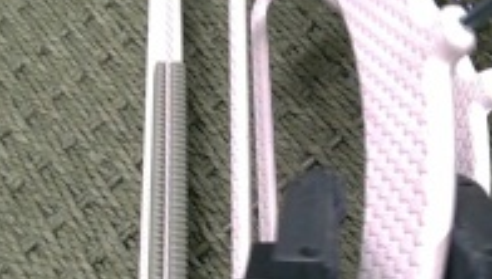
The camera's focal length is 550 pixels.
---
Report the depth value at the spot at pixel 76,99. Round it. About 24 cm.
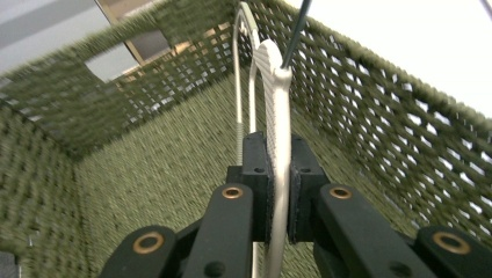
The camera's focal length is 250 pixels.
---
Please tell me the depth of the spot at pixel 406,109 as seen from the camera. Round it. About 15 cm.
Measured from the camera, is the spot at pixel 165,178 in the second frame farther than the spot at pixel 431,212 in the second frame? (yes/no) Yes.
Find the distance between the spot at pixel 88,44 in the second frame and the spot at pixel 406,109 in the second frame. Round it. About 27 cm.
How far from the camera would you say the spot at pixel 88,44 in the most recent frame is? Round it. About 24 cm.
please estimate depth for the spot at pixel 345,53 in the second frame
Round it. About 17 cm.
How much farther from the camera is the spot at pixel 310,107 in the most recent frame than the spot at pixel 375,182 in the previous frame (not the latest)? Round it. 17 cm.
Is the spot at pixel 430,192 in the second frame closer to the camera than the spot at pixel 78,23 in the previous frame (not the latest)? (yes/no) Yes.
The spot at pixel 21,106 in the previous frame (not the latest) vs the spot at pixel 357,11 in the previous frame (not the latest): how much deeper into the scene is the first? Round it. About 16 cm.
